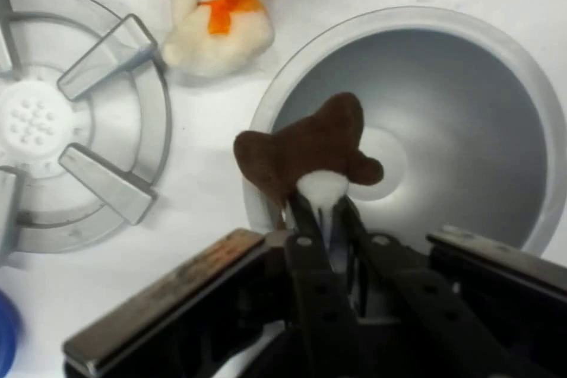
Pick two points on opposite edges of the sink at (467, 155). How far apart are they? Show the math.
Physical span: about 14.8 cm
Opposite edges: (322, 33), (555, 229)
Span in the image = sqrt((555 - 322)^2 + (229 - 33)^2) = 304 px
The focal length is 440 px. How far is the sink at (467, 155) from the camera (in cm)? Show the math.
Distance from the camera = focal length * physical span / span in the image = 440 * 14.8 / 304 = 21.4 cm
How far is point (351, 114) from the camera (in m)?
0.175
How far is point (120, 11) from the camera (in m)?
0.226
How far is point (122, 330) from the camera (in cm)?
9.1
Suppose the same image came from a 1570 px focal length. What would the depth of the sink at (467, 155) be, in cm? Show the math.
Distance from the camera = focal length * physical span / span in the image = 1570 * 14.8 / 304 = 76.4 cm
